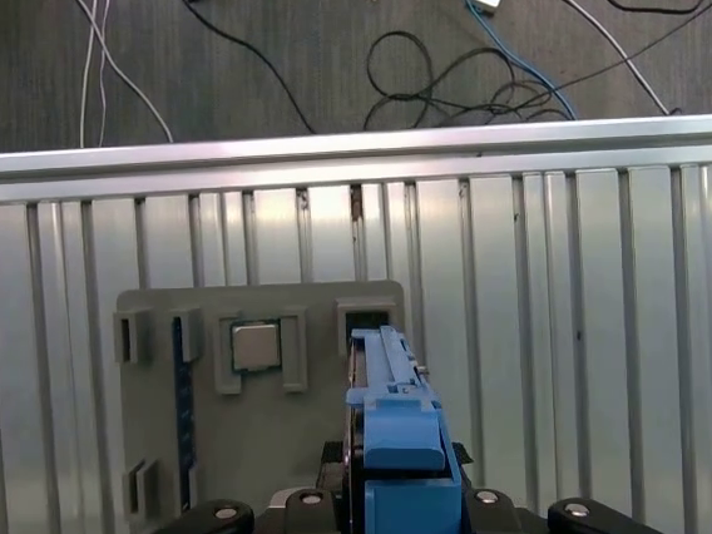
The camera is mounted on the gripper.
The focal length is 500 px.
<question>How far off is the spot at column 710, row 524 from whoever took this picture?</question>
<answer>The camera is 0.370 m from the spot at column 710, row 524.</answer>
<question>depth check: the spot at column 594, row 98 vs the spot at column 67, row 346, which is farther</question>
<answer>The farther one is the spot at column 594, row 98.</answer>
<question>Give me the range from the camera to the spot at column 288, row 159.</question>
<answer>0.368 m, roughly.</answer>
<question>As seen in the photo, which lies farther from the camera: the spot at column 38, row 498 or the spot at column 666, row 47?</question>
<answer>That's the spot at column 666, row 47.</answer>
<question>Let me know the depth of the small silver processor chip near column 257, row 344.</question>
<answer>It's roughly 0.350 m from the lens.</answer>
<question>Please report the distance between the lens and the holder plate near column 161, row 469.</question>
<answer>I'd estimate 0.358 m.</answer>
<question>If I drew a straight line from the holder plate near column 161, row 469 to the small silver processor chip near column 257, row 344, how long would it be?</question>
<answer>My estimate is 0.118 m.</answer>
